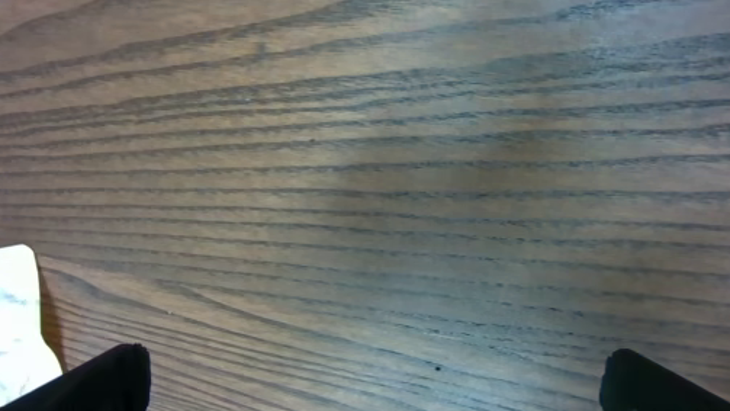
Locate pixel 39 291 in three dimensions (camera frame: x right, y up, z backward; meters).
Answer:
(-0.157, -0.041, -0.231)

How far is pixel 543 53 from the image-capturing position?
0.142 m

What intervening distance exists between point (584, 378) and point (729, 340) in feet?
0.151

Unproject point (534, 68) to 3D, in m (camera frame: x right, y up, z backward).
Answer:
(0.053, 0.042, -0.144)

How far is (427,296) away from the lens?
174 millimetres

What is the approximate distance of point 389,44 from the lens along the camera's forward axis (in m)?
0.156

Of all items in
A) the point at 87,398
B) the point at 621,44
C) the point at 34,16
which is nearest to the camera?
the point at 87,398

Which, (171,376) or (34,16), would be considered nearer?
(34,16)

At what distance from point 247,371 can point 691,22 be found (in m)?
0.206

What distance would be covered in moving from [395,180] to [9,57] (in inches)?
7.03

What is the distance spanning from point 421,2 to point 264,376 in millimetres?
162

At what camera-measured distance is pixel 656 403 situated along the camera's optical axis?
0.076 meters

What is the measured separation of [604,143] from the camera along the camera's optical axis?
14.3cm

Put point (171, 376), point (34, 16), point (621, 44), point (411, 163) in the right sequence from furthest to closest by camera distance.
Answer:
1. point (171, 376)
2. point (34, 16)
3. point (411, 163)
4. point (621, 44)

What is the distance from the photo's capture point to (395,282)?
0.578ft

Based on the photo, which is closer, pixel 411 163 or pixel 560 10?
pixel 560 10

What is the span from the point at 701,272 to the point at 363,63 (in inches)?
5.01

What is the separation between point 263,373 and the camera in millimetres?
206

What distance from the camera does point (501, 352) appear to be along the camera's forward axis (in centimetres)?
17.0

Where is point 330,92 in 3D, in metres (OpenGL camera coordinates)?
(-0.012, 0.040, -0.166)

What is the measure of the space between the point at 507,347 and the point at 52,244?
209 millimetres

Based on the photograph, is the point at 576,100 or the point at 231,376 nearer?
the point at 576,100

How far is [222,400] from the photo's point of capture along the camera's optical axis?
21.7 cm
